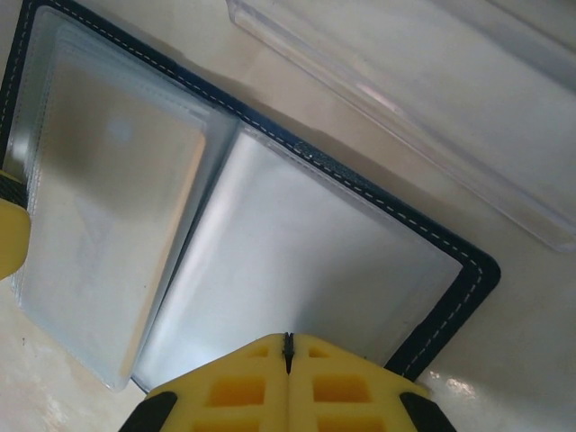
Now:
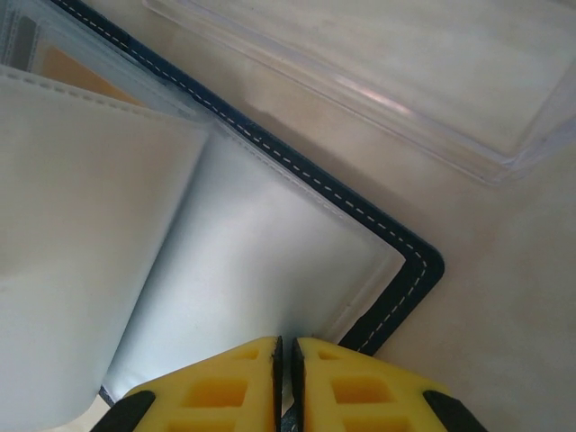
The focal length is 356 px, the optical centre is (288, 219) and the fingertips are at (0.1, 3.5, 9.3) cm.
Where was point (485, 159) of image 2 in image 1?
[554, 226]
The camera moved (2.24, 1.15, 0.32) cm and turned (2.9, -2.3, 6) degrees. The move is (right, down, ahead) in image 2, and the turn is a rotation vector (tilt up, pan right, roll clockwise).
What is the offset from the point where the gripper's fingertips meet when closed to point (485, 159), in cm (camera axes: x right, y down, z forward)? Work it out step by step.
Same point in image 1: (554, 226)
Lens distortion: small
Corrected for the turn = (554, 226) rotated by (-2.9, 2.3, -6) degrees = (577, 215)
Disparity in x = 577 - 485 = 92 px
Pixels from centre = 577 - 288 = 289 px
Depth = (focal length * move right - pixels from centre * move ahead) / disparity = (356 * 2.24 - 289 * 0.32) / 92 = (797.44 - 92.48) / 92 = 704.96 / 92 = 7.7 cm
Right of the camera = (x - centre x) * depth / focal length = (485 - 288) * 7.7 / 356 = 4.3 cm
Down from the camera = (y - centre y) * depth / focal length = (159 - 219) * 7.7 / 356 = -1.3 cm
From the fingertips = (right, down, depth) - fingertips = (4.3, -1.3, 7.7) - (0.1, 3.5, 9.3) = (4.2, -4.8, -1.6) cm
Between the fingers? no
